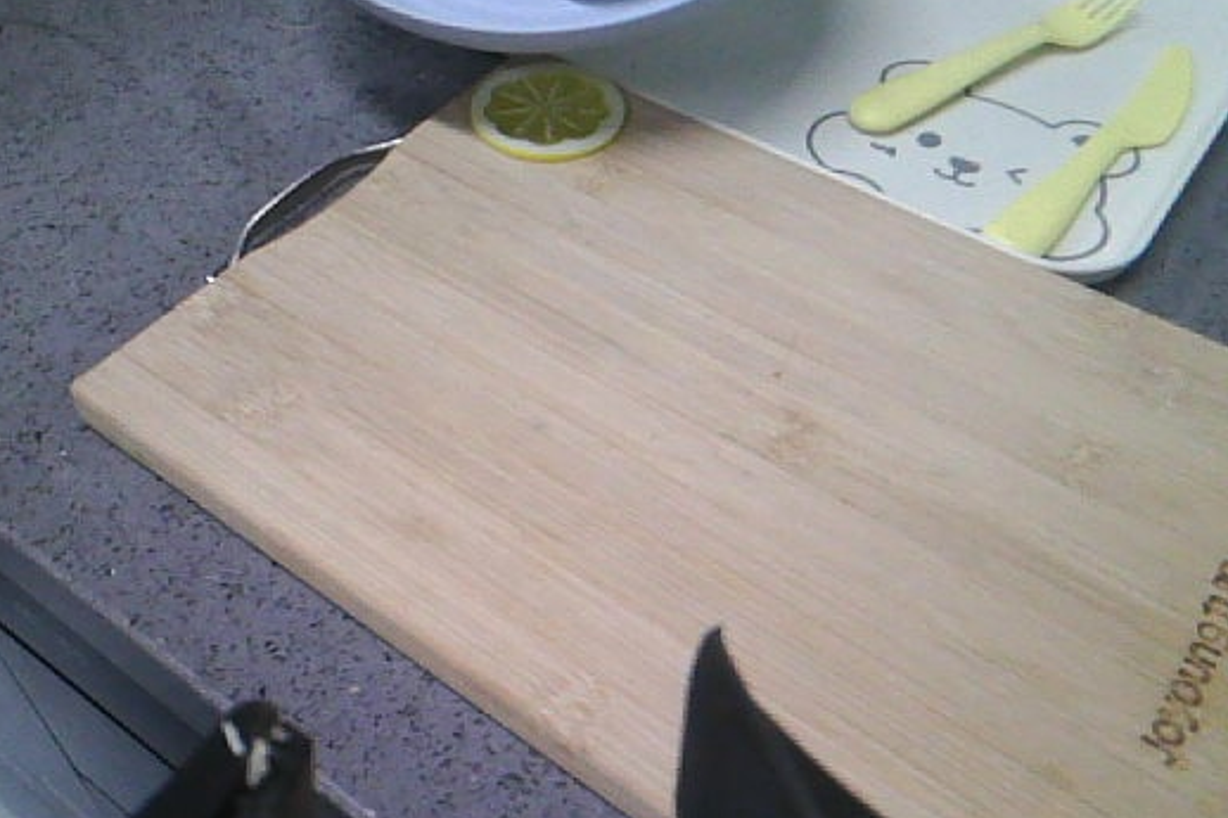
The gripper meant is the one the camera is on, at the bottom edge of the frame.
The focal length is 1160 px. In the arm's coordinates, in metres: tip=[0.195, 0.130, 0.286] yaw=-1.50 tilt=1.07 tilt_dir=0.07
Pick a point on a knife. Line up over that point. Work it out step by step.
Knife: pixel (1032, 224)
Where the gripper would land: below the picture
Offset right in the picture ≈ 0.197 m
Offset up in the picture ≈ 0.285 m
Picture right, in the arm's axes = (cos(yaw), sin(yaw)) = (cos(-1.50), sin(-1.50)) = (0.071, -0.997)
Picture up, in the arm's axes = (-sin(yaw), cos(yaw)) = (0.997, 0.071)
Move = offset right · picture right + offset up · picture up = 0.197 · (0.071, -0.997) + 0.285 · (0.997, 0.071) = (0.298, -0.176) m
Goal = tip + move = (0.195, 0.130) + (0.298, -0.176) = (0.493, -0.046) m
Length of the move = √(0.298² + (-0.176)²) = 0.346 m
Lined up already (within 0.02 m)? 0.346 ≥ 0.02, so no
